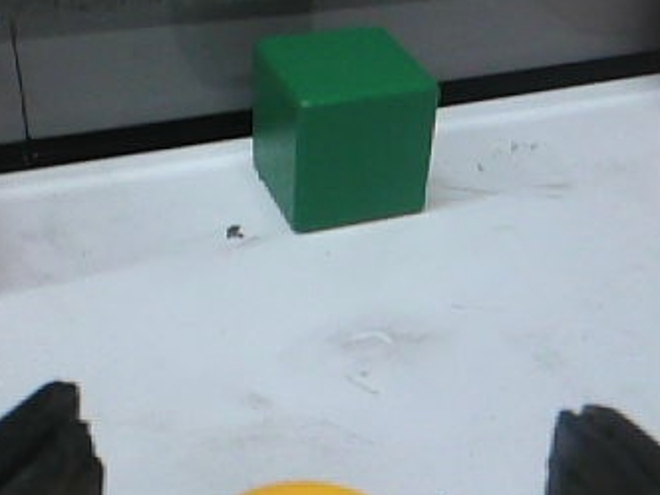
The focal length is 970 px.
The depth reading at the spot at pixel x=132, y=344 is 11.0 inches.
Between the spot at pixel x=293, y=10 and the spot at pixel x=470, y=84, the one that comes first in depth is the spot at pixel x=293, y=10.
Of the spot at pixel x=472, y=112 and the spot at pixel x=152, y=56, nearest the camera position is the spot at pixel x=152, y=56.
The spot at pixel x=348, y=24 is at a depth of 14.5 inches.
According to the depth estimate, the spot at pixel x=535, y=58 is 16.3 inches from the camera.
